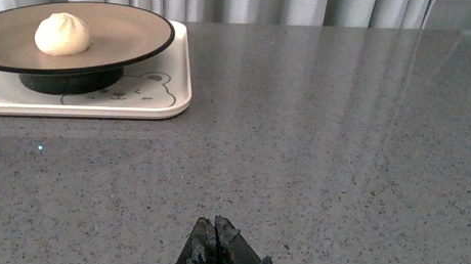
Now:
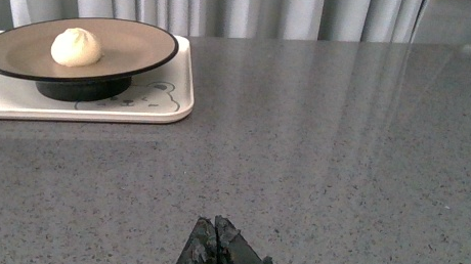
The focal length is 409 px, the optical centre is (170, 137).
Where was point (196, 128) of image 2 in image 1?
[194, 124]
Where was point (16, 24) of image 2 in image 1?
[1, 8]
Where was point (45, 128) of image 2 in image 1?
[27, 125]
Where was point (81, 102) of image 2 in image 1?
[67, 96]
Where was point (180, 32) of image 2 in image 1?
[177, 17]
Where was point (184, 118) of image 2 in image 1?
[181, 113]
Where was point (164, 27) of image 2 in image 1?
[159, 11]
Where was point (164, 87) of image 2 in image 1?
[159, 78]
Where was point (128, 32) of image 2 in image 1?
[120, 17]
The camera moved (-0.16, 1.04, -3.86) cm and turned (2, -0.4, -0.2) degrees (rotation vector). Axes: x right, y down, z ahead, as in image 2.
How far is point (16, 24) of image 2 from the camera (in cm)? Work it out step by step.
In image 1: (1, 8)
Lens distortion: small
Corrected for the turn = (1, 8) rotated by (-2, 0.4, 0.2) degrees = (6, 23)
Parallax in x = 6 - 16 = -10 px
Pixels from centre = 6 - 170 = -164 px
Depth = (focal length * move right - pixels from centre * move ahead) / parallax = (409 * (-0.16) - (-164) * (-3.86)) / (-10) = (-65.44 - 633.04) / (-10) = -698.48 / (-10) = 69.8 cm
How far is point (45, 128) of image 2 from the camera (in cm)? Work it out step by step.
In image 1: (27, 125)
Lens distortion: small
Corrected for the turn = (27, 125) rotated by (-2, 0.4, 0.2) degrees = (30, 139)
Parallax in x = 30 - 45 = -15 px
Pixels from centre = 30 - 170 = -140 px
Depth = (focal length * move right - pixels from centre * move ahead) / parallax = (409 * (-0.16) - (-140) * (-3.86)) / (-15) = (-65.44 - 540.4) / (-15) = -605.84 / (-15) = 40.4 cm
